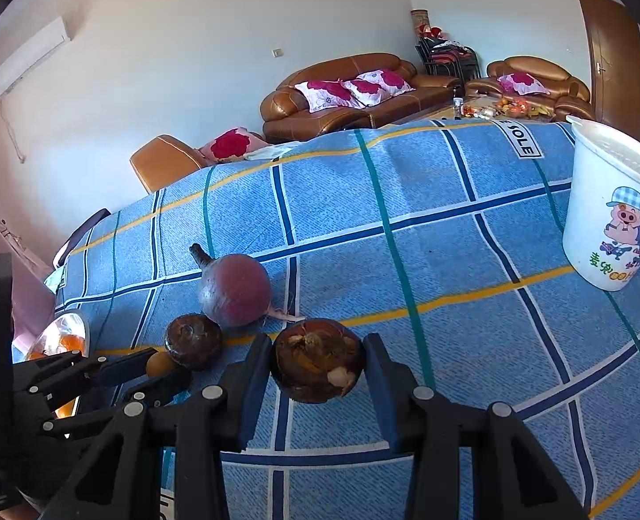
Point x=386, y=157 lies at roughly 209 mm from the camera.
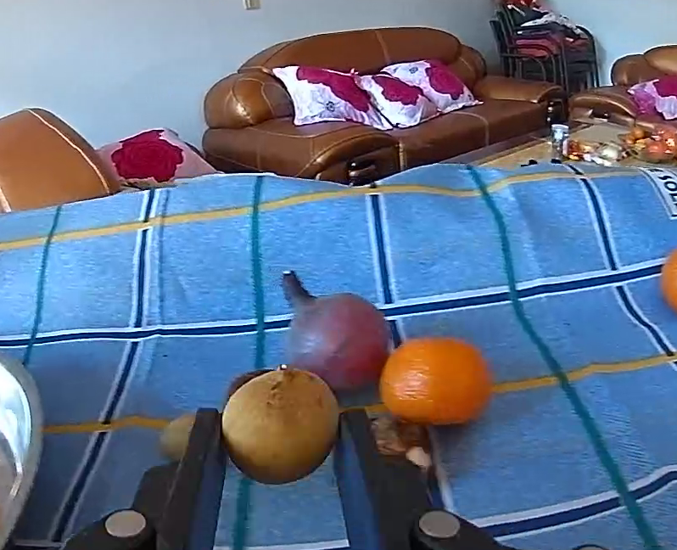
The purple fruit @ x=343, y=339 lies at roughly 234 mm from the camera.
